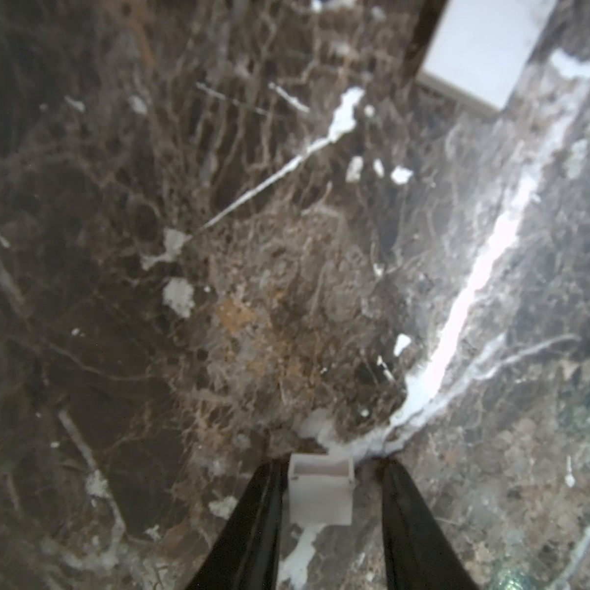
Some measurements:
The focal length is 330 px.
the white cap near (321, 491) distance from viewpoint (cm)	9.6
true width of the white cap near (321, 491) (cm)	1.9
